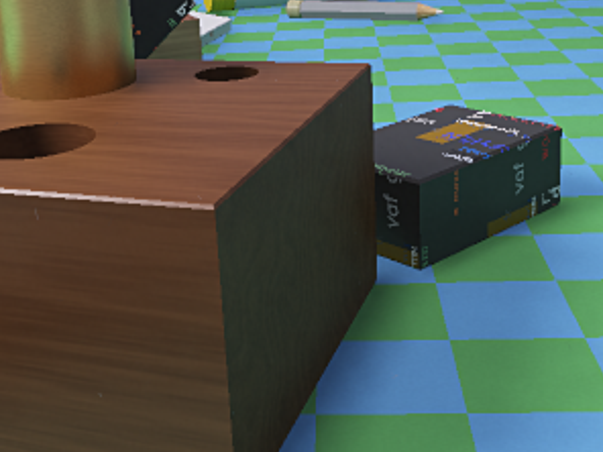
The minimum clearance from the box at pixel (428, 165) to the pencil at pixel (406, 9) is 25cm.
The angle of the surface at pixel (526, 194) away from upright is 0 degrees.
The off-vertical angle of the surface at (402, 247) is 0 degrees.
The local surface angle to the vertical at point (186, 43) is 0 degrees.
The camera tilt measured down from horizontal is 22 degrees.
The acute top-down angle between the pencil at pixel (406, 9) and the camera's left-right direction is 25 degrees.
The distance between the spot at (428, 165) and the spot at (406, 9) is 31cm.
